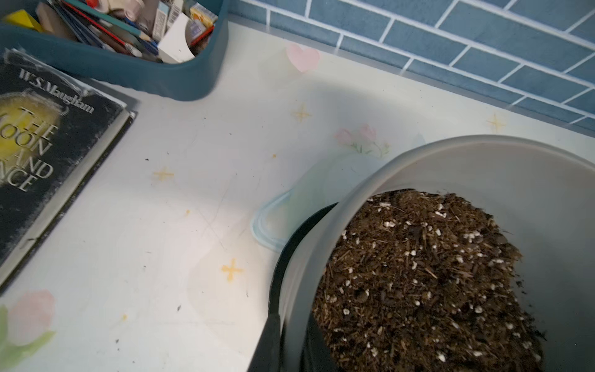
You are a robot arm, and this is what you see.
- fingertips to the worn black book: 31 cm
